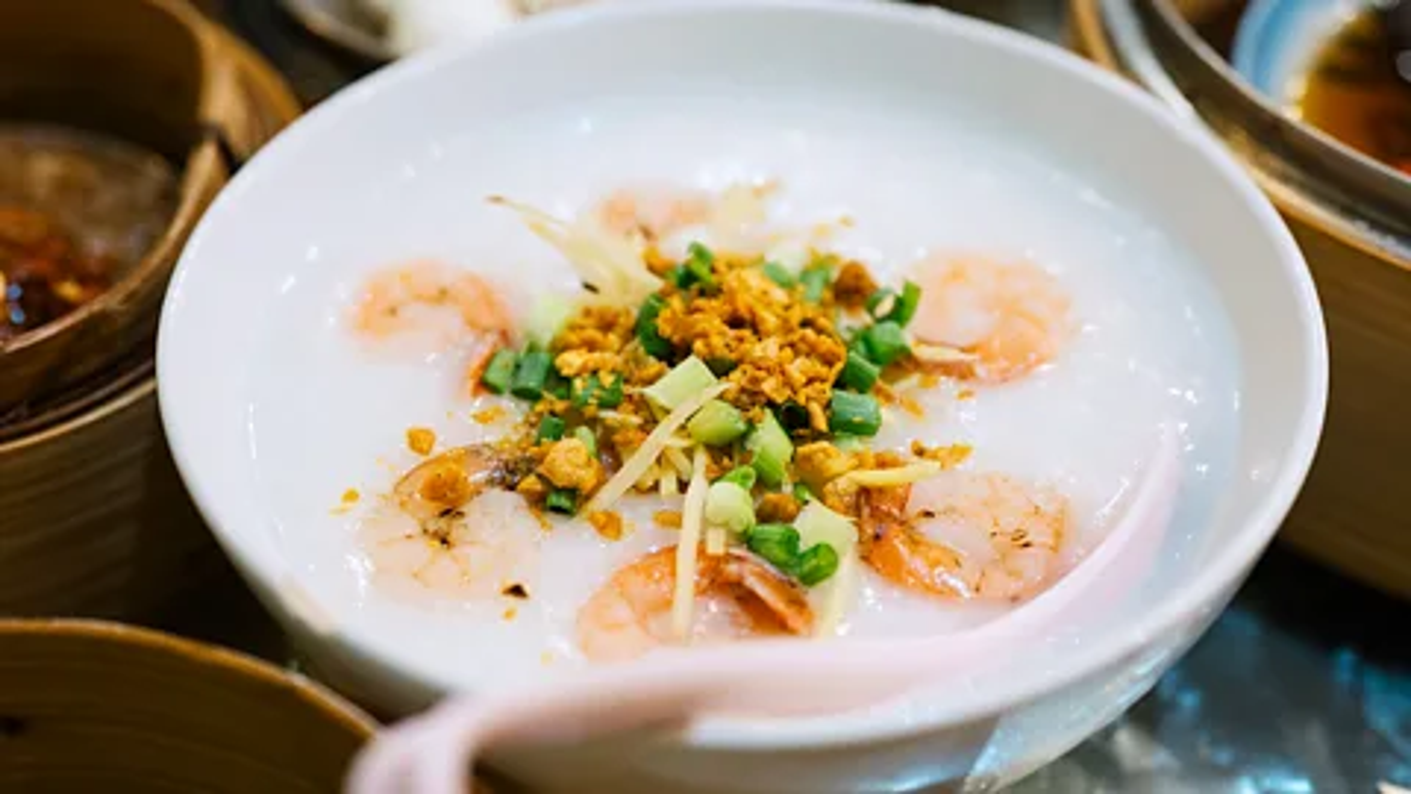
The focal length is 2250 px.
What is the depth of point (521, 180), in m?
0.43
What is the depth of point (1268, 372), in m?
0.38
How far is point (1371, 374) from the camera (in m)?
0.41
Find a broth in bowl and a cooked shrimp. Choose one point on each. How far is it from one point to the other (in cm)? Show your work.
Broth in bowl: at (730, 395), depth ≈ 35.9 cm
Cooked shrimp: at (718, 604), depth ≈ 34.2 cm
Difference in the image plane ≈ 3.2 cm
Depth difference = 35.9 - 34.2 = 1.7 cm
Distance = √(difference in the image plane² + depth difference²) = √(3.2² + 1.7²) = 3.6 cm
